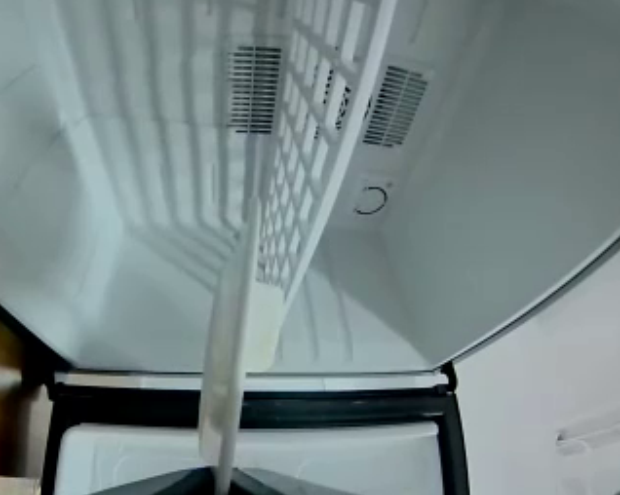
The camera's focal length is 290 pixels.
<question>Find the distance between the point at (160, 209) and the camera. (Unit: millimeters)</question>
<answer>That's 351 mm.</answer>
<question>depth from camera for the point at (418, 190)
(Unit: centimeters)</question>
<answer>38.8 cm from the camera.</answer>
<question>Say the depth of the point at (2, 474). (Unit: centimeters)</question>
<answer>About 10.7 cm.</answer>
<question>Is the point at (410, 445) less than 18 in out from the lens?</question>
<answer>yes</answer>
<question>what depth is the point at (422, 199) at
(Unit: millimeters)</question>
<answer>383 mm from the camera.</answer>
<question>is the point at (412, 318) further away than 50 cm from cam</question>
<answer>no</answer>
